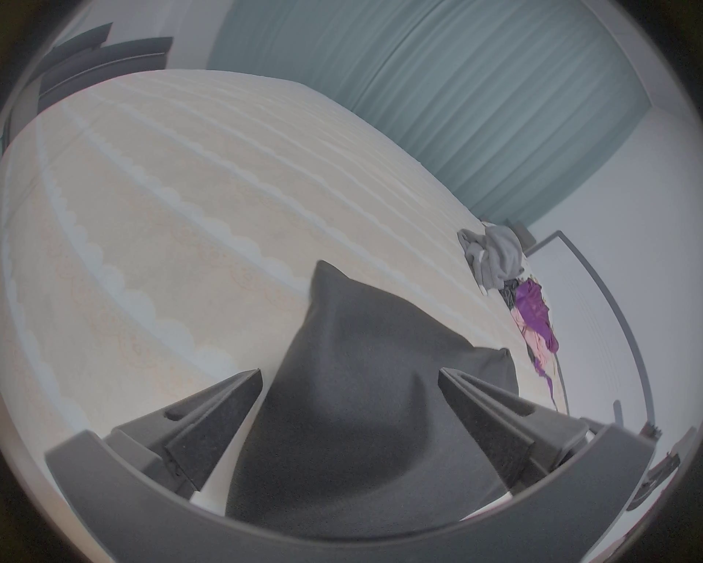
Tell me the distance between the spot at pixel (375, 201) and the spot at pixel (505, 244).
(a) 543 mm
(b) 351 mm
b
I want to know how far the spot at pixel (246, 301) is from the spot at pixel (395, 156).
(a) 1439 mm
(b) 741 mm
b
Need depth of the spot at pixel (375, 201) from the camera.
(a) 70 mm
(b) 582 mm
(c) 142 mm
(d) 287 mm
d
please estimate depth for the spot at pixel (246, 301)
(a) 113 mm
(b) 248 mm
a
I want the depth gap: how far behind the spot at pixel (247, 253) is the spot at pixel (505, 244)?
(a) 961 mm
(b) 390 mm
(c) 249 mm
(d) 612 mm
c
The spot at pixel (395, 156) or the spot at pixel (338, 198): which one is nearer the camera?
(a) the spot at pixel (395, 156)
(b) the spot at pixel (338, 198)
b
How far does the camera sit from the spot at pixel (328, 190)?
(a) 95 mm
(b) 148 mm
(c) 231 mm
c
